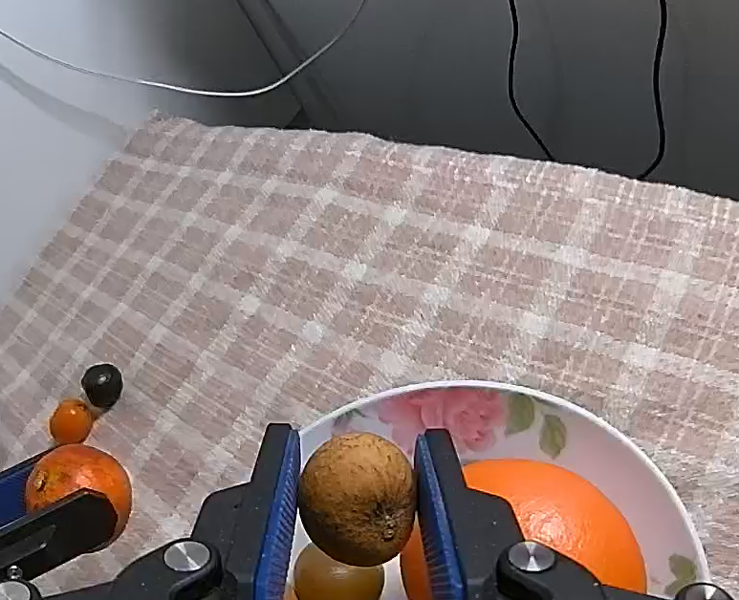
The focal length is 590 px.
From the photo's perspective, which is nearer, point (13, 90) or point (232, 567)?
point (232, 567)

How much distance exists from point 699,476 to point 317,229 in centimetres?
23.1

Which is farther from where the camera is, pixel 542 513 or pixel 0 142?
pixel 0 142

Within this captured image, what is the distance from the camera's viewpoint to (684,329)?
0.216m

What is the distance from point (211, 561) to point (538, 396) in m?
0.140

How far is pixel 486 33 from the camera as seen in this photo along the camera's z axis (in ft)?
1.321

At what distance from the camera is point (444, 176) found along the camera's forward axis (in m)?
0.315

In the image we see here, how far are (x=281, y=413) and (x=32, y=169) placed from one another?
1.103 ft

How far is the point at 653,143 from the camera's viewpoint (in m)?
0.388

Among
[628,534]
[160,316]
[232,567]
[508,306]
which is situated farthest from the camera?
[160,316]

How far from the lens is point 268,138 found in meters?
0.400

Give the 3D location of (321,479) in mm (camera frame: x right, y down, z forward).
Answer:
(-9, 35, 111)

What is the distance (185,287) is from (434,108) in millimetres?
291

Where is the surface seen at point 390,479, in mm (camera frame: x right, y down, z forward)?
(4, 34, 109)

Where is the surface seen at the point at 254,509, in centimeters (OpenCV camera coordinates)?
(-1.9, 3.5, 9.1)

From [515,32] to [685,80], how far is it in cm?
12.3

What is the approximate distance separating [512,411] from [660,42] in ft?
0.896

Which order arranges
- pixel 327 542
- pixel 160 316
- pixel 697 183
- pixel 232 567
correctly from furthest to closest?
1. pixel 697 183
2. pixel 160 316
3. pixel 327 542
4. pixel 232 567

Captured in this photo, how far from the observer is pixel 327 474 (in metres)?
0.111

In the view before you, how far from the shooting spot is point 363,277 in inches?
11.67

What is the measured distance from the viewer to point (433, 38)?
1.442ft

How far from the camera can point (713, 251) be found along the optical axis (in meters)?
0.228

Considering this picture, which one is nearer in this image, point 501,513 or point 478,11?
point 501,513
